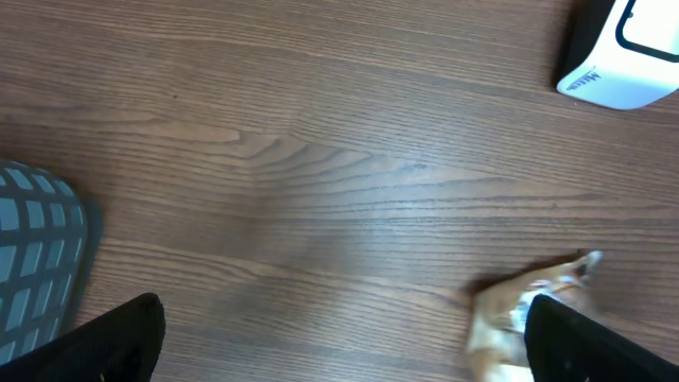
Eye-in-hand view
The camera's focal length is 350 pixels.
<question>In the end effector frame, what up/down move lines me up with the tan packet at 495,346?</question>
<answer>Moving 8.4 in down aligns it.</answer>
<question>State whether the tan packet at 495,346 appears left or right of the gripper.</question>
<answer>The answer is right.</answer>
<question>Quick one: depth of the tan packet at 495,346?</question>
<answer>13.4 in, roughly.</answer>
